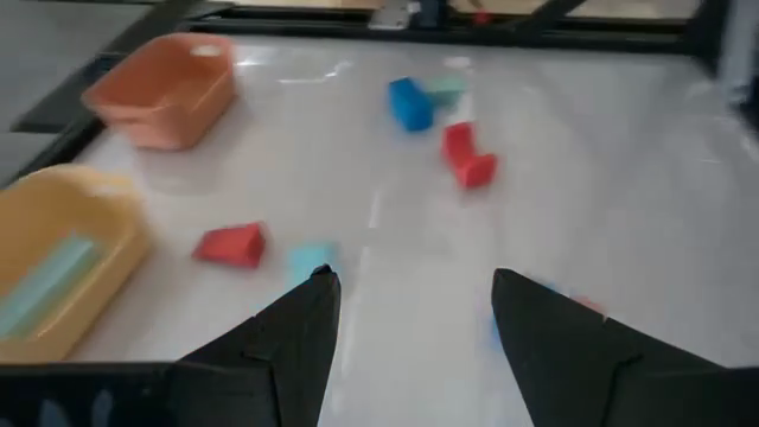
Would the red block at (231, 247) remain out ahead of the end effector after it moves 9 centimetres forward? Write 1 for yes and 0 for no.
1
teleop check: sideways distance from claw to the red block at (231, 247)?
13.1 centimetres to the left
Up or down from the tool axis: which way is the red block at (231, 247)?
down
